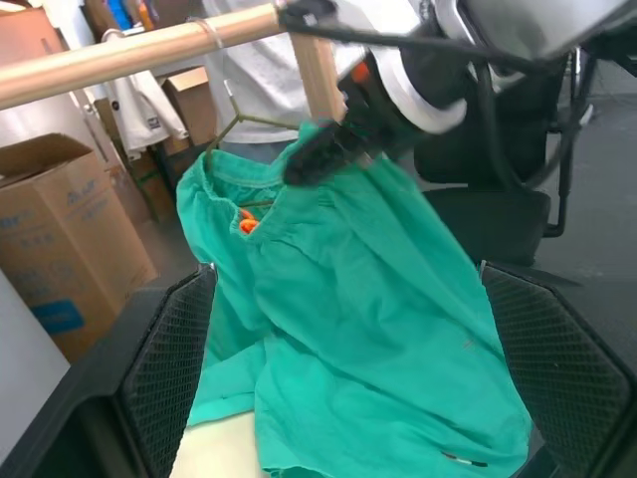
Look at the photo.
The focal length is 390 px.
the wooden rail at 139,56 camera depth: 31.3 cm
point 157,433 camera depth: 6.8 cm
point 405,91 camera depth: 21.8 cm
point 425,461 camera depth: 26.6 cm
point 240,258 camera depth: 36.2 cm
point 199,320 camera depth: 9.1 cm
